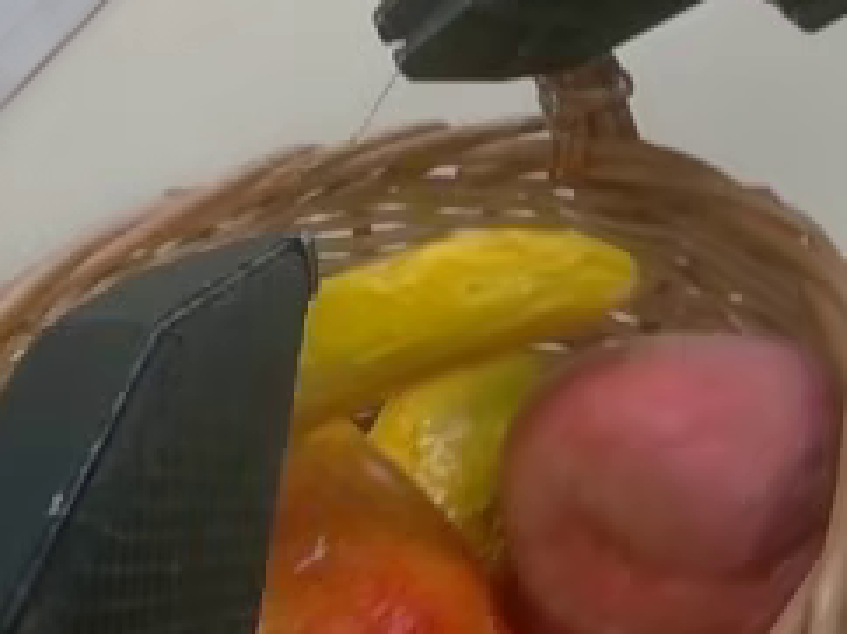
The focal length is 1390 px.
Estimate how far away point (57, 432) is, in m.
0.068
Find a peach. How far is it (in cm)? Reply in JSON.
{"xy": [663, 506], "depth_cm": 21.8}
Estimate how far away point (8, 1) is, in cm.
54.3
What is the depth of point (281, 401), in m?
0.093
